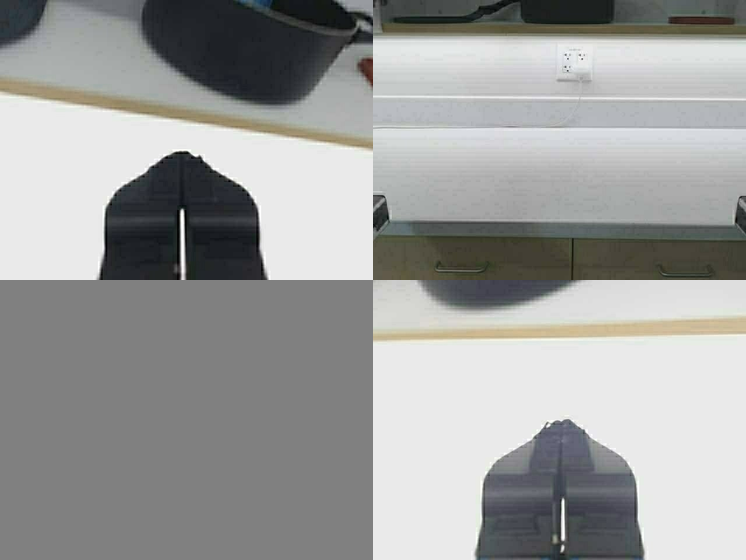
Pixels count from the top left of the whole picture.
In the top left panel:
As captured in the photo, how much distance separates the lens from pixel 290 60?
1.202ft

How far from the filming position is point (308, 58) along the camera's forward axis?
14.59 inches

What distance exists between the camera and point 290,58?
1.198 feet

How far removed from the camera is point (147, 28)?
42.5 cm

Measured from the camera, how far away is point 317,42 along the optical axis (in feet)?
1.200

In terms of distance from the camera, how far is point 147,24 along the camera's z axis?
1.373 ft

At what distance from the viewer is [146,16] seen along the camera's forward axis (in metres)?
0.419

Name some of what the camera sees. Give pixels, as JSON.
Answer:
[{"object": "pot", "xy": [245, 52]}]
